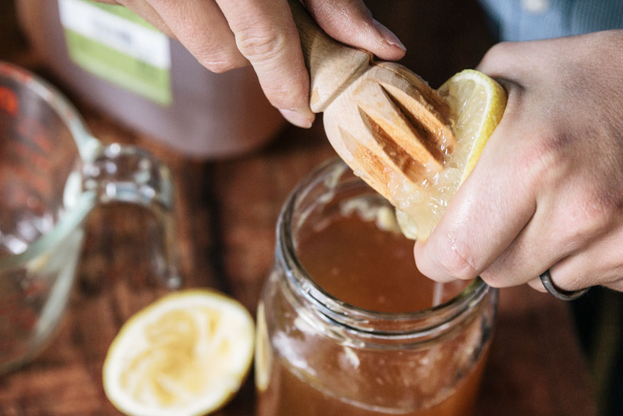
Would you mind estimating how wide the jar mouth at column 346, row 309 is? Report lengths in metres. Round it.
That'd be about 0.07 m.
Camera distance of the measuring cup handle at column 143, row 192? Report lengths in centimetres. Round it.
It's roughly 48 cm from the lens.
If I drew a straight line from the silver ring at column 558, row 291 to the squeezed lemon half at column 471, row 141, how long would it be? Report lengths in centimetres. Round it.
I get 6 cm.
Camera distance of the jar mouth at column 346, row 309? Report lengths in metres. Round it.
Maybe 0.36 m.
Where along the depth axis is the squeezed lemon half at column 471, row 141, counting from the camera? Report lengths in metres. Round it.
Somewhere near 0.34 m.
